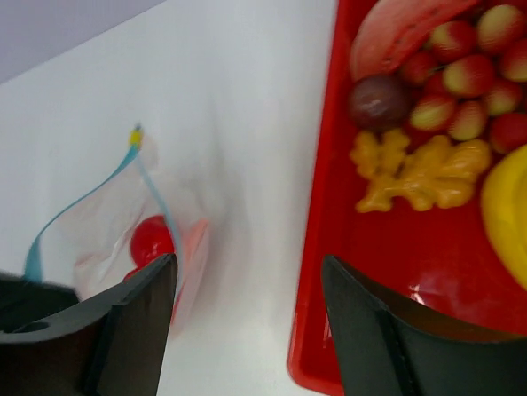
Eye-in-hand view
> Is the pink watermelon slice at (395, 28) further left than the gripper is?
nope
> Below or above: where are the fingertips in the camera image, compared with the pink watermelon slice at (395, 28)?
below
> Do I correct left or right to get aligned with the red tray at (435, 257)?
right
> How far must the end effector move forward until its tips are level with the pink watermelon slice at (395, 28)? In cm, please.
29.3 centimetres
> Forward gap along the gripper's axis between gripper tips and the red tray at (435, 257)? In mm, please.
116 millimetres
